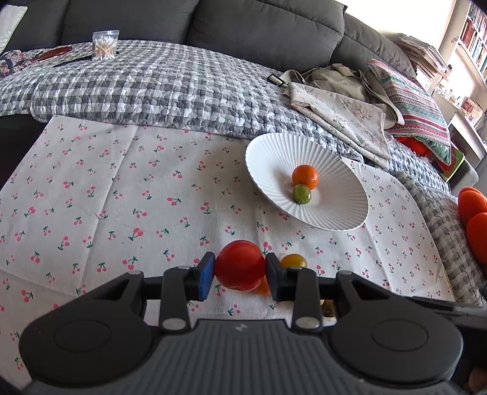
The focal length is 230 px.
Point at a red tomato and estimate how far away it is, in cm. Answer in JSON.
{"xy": [240, 262], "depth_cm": 13.7}
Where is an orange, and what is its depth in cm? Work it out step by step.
Location: (305, 174)
Opposite edges: (292, 173), (318, 179)
Size in pixels = √((318 − 292)² + (179 − 173)²) = 27 px
Physical size ≈ 4.2 cm
Distance = focal length × physical size / size in pixels = 230 × 4.2 / 27 = 35.8 cm
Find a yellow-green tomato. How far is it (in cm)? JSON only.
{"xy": [293, 259], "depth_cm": 24.8}
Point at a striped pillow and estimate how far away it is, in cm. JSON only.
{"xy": [425, 124], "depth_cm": 53.5}
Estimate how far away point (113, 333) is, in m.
0.05
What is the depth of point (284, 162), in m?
0.38
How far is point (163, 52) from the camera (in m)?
0.55
